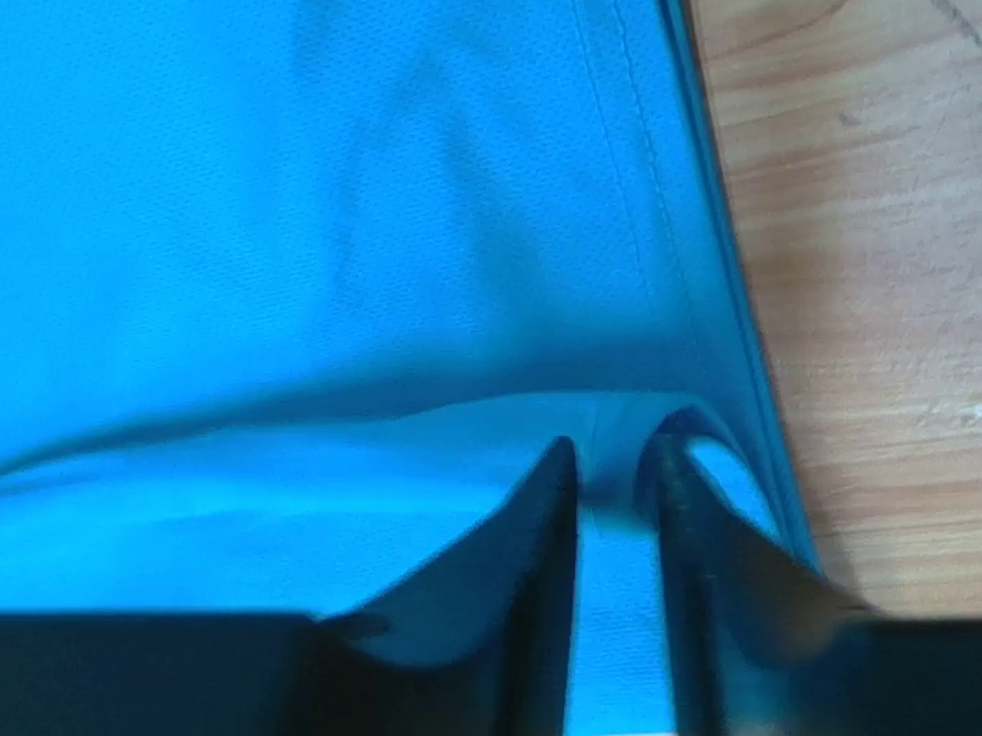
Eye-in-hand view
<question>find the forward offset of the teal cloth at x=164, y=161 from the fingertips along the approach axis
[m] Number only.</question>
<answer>0.070</answer>
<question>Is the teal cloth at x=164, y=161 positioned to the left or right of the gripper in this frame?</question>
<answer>left</answer>
